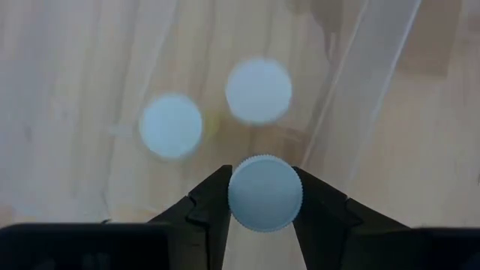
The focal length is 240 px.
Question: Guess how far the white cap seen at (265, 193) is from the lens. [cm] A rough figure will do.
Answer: ~8 cm

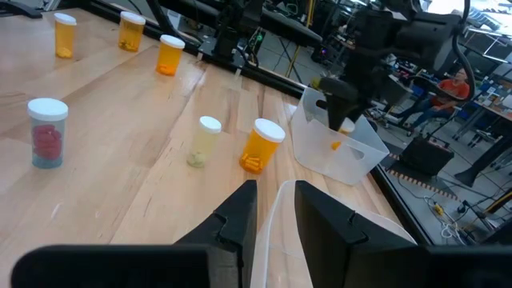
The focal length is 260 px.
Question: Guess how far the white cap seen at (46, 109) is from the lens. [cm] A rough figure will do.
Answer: ~21 cm

